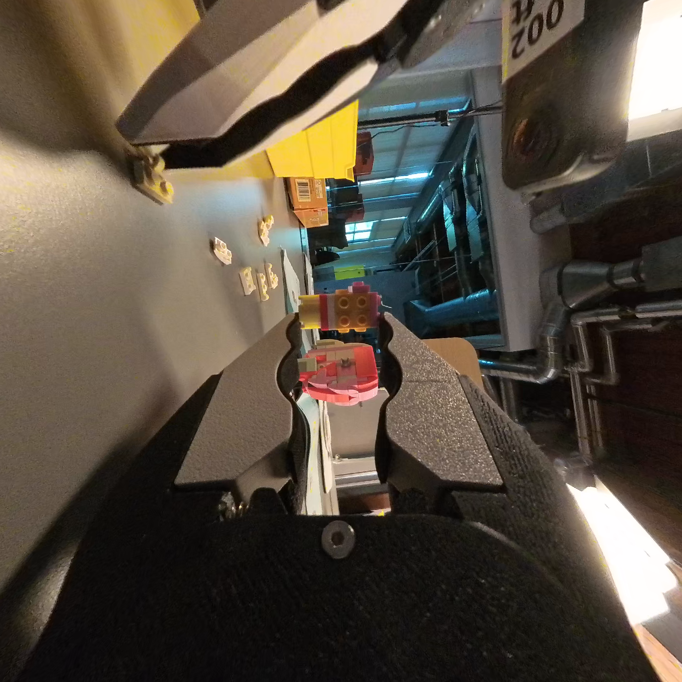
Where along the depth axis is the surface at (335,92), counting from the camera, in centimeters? Around 12.0 centimeters.
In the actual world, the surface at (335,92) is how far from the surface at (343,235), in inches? Around 164.9 inches.
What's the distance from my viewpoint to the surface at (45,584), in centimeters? Around 5.8 centimeters.
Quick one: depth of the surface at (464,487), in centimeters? Around 6.2 centimeters.
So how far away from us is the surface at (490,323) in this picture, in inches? Around 165.7 inches.
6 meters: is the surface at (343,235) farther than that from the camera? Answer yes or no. No.
